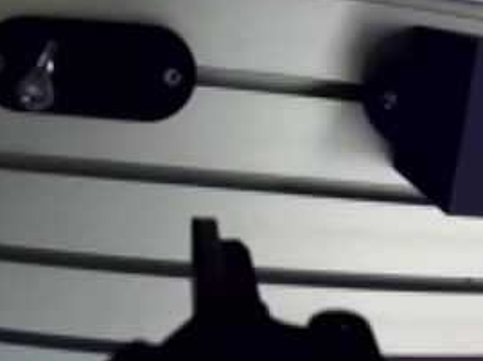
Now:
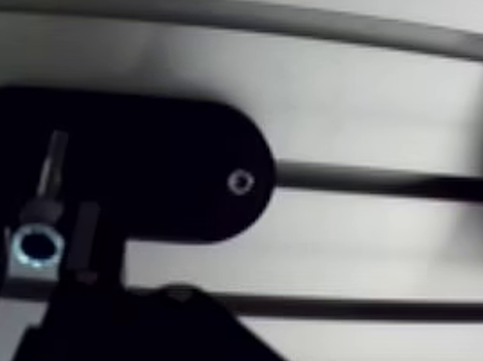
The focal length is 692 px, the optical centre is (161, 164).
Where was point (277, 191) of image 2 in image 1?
[198, 87]
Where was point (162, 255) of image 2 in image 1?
[118, 132]
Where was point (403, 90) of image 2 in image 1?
[290, 19]
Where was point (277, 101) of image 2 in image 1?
[201, 26]
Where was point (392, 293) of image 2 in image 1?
[294, 171]
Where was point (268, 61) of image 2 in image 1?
out of view
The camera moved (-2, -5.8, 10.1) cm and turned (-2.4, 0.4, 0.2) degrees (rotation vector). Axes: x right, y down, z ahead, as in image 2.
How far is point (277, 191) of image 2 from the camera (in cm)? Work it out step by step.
Match in image 1: (198, 87)
Lens distortion: small
Corrected for the turn = (198, 87) rotated by (2.4, -0.4, -0.2) degrees = (193, 57)
Parallax in y = 57 − 191 = -134 px
Pixels from centre = 57 − 164 = -107 px
Depth = (focal length × move down − pixels from centre × move ahead) / parallax = (692 × (-5.8) − (-107) × 10.1) / (-134) = (-4013.6 − (-1080.7)) / (-134) = -2932.9 / (-134) = 21.9 cm
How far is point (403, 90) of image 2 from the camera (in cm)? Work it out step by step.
Match in image 1: (290, 19)
Lens distortion: too large to triangulate
Depth ≈ 21.6 cm
